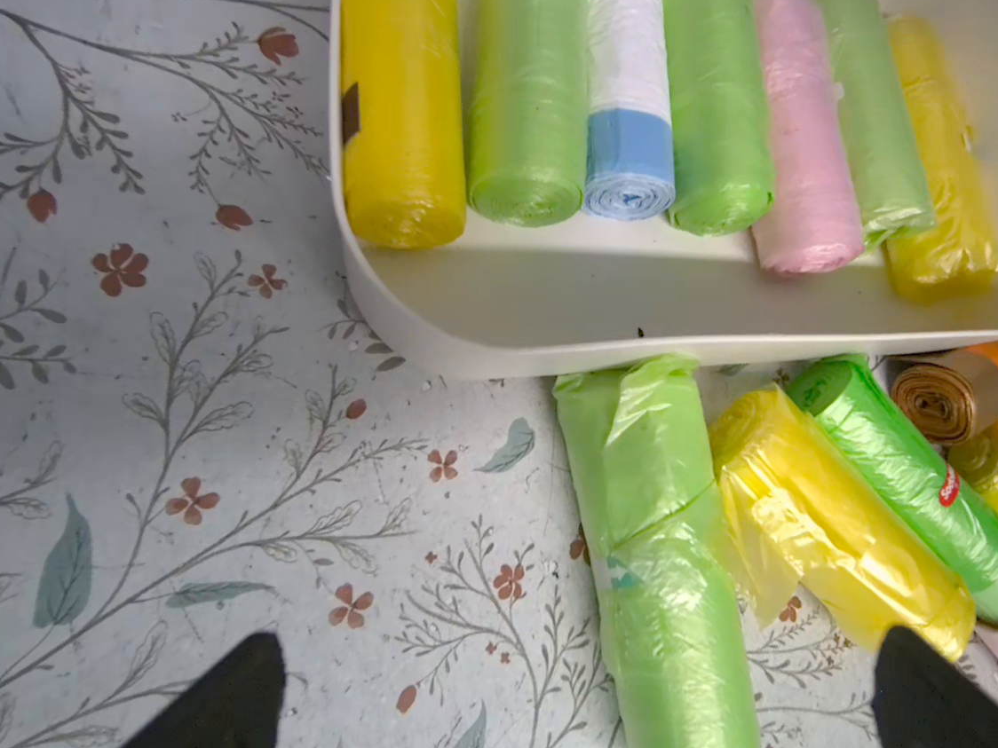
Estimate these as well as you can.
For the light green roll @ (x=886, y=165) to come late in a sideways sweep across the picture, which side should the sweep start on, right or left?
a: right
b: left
b
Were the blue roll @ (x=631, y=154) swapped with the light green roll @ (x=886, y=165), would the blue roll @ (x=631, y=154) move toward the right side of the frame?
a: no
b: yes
b
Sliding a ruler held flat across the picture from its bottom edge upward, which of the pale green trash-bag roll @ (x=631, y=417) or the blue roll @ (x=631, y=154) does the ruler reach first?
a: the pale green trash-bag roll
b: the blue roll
a
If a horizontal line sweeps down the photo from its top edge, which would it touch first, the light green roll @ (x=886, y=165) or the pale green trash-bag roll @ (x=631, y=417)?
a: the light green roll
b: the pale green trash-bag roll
a
